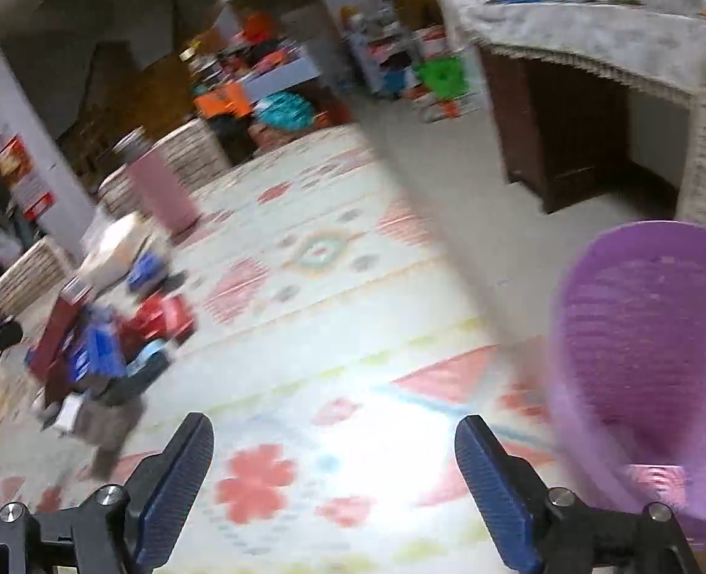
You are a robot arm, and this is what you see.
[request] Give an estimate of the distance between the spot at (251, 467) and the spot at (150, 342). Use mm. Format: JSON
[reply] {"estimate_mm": 211}
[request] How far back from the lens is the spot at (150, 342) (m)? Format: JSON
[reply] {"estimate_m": 0.346}
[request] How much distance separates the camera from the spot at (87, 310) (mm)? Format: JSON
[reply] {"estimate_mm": 317}
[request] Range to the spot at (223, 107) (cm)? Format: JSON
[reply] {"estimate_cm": 251.1}
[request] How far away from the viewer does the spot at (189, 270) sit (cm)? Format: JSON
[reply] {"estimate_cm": 45.2}
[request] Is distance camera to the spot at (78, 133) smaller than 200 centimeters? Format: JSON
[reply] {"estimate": false}
